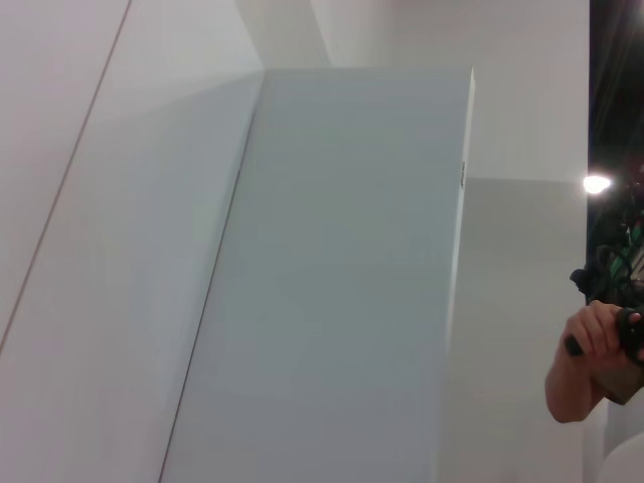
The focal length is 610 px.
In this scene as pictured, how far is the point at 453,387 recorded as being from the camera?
5.902 ft

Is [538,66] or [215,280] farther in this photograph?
[538,66]

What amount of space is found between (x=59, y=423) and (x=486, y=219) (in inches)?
62.67

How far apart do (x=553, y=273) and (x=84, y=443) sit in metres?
1.537

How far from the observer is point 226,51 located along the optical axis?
3.270 ft

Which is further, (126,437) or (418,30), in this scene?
(418,30)

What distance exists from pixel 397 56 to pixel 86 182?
6.153 feet

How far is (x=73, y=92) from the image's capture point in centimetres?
65.2

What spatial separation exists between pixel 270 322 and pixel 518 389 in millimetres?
1098

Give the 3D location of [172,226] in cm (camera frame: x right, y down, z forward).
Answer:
(-19.9, -2.4, 85.7)

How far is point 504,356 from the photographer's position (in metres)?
1.805

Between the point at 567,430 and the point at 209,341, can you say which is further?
the point at 567,430

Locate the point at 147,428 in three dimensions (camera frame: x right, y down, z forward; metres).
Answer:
(-0.224, 0.246, 0.825)

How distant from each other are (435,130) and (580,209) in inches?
44.24

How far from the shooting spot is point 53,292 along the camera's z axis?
2.093ft

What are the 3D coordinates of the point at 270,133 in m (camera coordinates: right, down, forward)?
(-0.079, -0.195, 1.072)

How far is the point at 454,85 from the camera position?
1.038m

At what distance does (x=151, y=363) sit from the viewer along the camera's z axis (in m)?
0.824

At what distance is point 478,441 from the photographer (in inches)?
67.45

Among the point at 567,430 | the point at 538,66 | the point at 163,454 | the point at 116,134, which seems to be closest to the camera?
the point at 116,134

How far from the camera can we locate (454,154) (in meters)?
0.979

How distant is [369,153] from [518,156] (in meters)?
1.207

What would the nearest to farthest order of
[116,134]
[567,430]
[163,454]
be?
[116,134] < [163,454] < [567,430]
